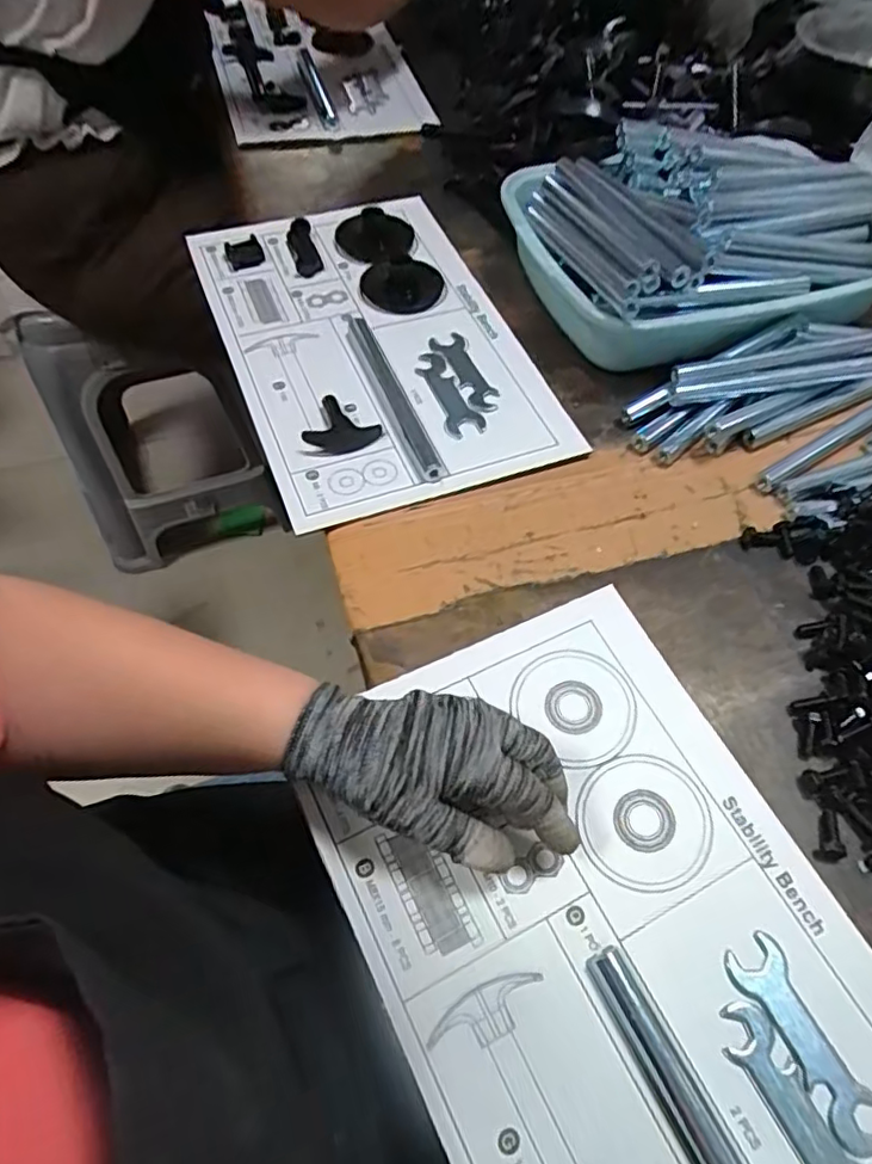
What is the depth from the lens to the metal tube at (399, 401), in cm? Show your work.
Edge pixels: (348, 320), (437, 482)
Real size across the view ~ 13.8 cm
Size in pixels = sqrt((437 - 348)**2 + (482 - 320)**2) = 185 px
Focal length ~ 670 px
Depth = focal length * real size / size in pixels = 670 * 13.8 / 185 = 50.0 cm
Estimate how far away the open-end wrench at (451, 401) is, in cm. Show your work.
Edge pixels: (427, 354), (482, 433)
Real size across the view ~ 7.4 cm
Size in pixels = sqrt((482 - 427)**2 + (433 - 354)**2) = 96 px
Depth = focal length * real size / size in pixels = 670 * 7.4 / 96 = 51.6 cm
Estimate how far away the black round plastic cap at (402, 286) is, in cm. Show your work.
Edge pixels: (359, 286), (445, 286)
Real size across the view ~ 7.3 cm
Size in pixels = 445 - 359 = 86 px
Depth = focal length * real size / size in pixels = 670 * 7.3 / 86 = 56.9 cm
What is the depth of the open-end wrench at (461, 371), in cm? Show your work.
Edge pixels: (434, 338), (487, 412)
Real size across the view ~ 7.1 cm
Size in pixels = sqrt((487 - 434)**2 + (412 - 338)**2) = 91 px
Depth = focal length * real size / size in pixels = 670 * 7.1 / 91 = 52.3 cm
